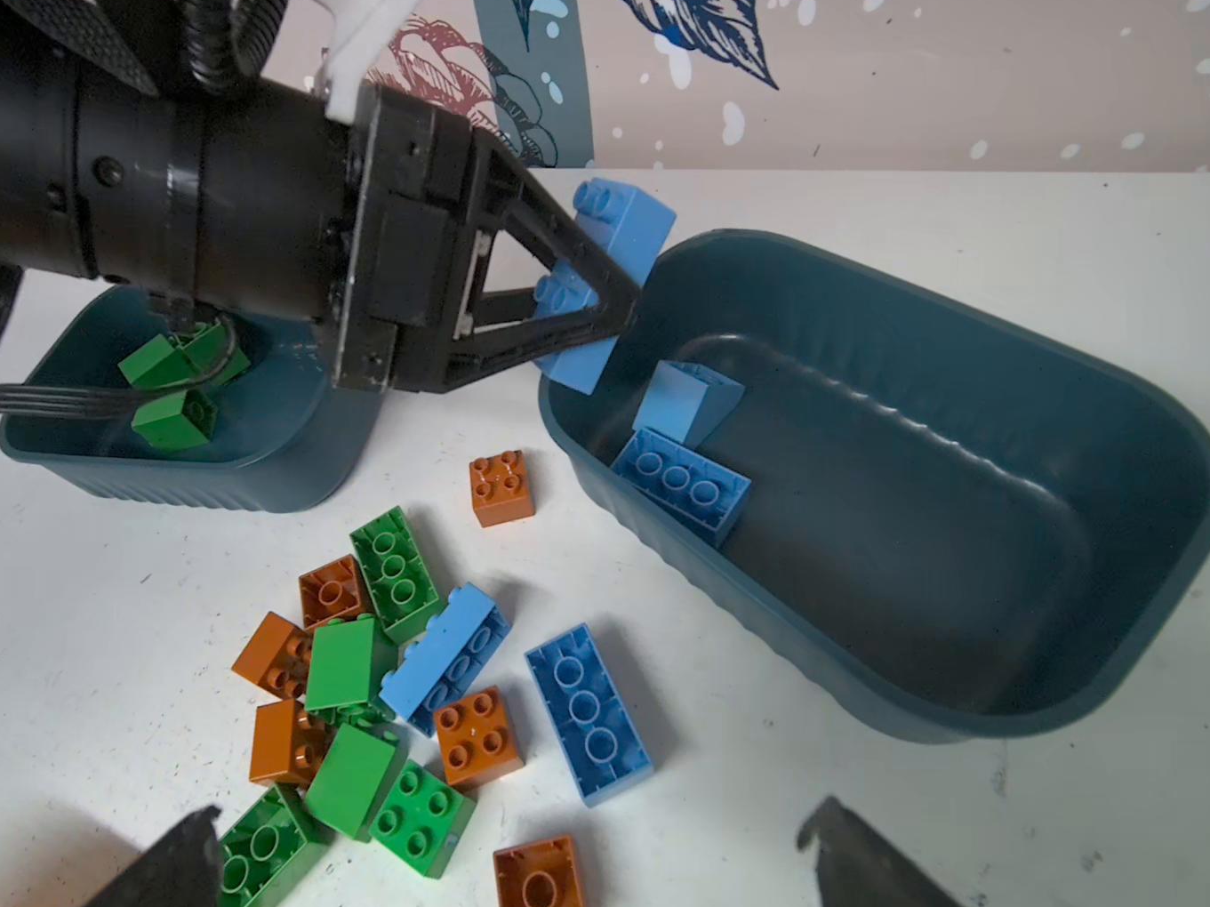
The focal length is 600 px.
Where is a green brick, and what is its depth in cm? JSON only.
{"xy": [389, 559], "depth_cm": 32.2}
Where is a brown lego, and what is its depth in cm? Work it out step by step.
Pixel: (472, 726)
Edge pixels: (441, 750), (510, 727)
Size in pixels = sqrt((510 - 441)^2 + (750 - 727)^2) = 73 px
True size ≈ 3.1 cm
Depth = focal length * true size / size in pixels = 600 * 3.1 / 73 = 25.5 cm
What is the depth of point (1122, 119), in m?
0.368
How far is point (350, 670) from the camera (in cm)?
28.3
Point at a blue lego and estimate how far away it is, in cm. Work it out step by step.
Pixel: (608, 759)
Edge pixels: (557, 729), (621, 698)
Size in pixels = sqrt((621 - 557)^2 + (729 - 698)^2) = 71 px
True size ≈ 3.1 cm
Depth = focal length * true size / size in pixels = 600 * 3.1 / 71 = 26.2 cm
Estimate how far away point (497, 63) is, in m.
0.493
